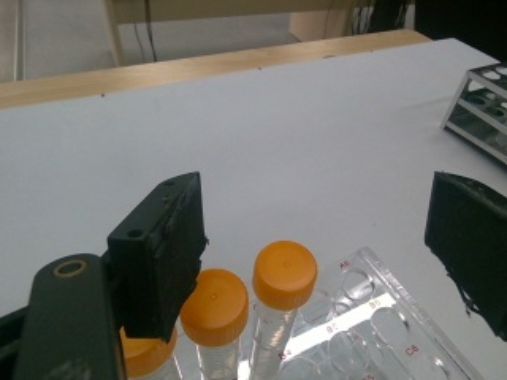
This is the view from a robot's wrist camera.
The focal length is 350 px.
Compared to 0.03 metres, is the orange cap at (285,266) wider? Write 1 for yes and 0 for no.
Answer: 0
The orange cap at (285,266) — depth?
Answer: Approximately 112 millimetres.
